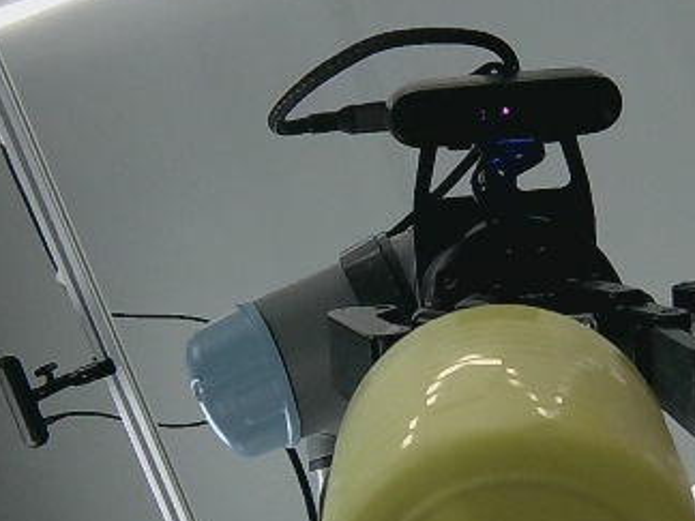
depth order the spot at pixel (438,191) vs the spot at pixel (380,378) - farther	The spot at pixel (438,191).
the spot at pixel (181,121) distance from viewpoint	2091 mm.
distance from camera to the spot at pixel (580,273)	338 mm.
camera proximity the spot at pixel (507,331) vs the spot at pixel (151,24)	The spot at pixel (507,331).
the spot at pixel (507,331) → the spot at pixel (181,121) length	1968 mm.
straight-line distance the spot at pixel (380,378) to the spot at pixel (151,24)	1984 mm.
